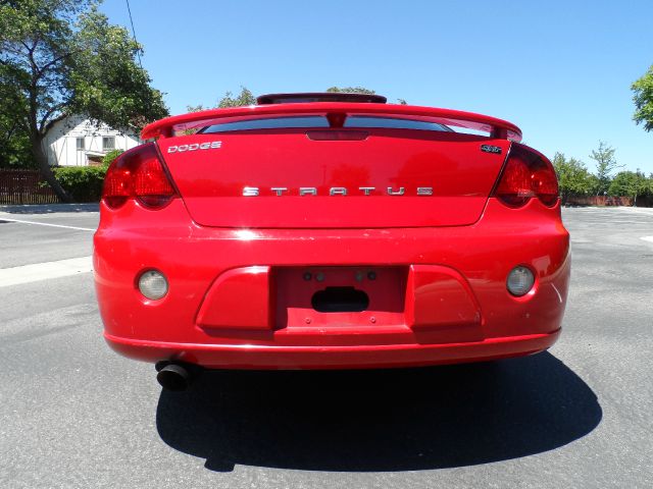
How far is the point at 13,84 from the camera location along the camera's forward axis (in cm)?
2080

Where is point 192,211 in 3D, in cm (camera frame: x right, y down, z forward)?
(-51, -13, 206)

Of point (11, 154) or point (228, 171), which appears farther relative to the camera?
point (11, 154)

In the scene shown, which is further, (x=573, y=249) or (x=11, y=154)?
(x=11, y=154)

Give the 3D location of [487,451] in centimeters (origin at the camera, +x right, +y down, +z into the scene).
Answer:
(64, 82, 216)

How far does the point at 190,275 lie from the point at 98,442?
863mm

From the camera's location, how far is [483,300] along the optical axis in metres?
2.02

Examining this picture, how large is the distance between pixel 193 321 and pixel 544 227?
4.66 ft

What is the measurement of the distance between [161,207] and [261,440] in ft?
3.40

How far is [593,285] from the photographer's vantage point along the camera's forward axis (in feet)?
18.9

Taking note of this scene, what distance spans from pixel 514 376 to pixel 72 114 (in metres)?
24.2

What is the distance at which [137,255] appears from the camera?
6.69 feet

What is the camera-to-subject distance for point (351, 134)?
2.12 m

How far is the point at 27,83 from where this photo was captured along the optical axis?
2112 cm

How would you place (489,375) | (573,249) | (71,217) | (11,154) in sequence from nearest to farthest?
(489,375)
(573,249)
(71,217)
(11,154)

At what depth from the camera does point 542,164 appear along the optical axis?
2.26 m

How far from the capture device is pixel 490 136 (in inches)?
92.4

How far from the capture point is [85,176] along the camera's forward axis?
27906mm

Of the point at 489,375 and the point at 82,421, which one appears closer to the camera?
the point at 82,421

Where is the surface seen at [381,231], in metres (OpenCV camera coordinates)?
(0.20, -0.05, 2.02)

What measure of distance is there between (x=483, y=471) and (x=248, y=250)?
3.91 ft

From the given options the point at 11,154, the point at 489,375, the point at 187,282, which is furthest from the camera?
the point at 11,154

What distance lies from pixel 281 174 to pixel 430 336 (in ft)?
2.70
